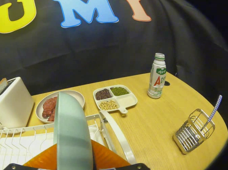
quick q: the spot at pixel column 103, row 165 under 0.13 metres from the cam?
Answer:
yes
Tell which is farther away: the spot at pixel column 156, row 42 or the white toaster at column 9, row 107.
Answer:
spot at pixel column 156, row 42
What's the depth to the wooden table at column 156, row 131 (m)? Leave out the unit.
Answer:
0.306
